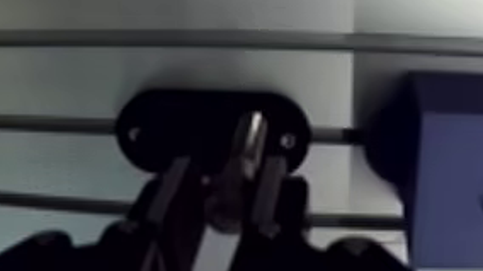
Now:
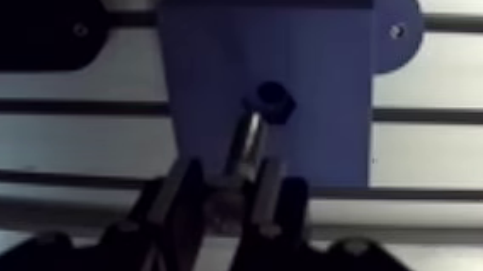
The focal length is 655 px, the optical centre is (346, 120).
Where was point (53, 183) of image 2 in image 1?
out of view
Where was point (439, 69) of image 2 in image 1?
out of view
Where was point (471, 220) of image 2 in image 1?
out of view
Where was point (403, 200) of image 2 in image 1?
out of view
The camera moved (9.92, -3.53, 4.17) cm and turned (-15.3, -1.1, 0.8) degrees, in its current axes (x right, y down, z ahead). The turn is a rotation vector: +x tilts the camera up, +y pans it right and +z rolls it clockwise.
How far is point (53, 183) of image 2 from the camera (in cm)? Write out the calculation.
Same point in image 1: out of view, so can't triangulate
Estimated depth ≈ 35.4 cm
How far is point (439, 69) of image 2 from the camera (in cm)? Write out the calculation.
Same point in image 1: out of view, so can't triangulate
Estimated depth ≈ 30.2 cm
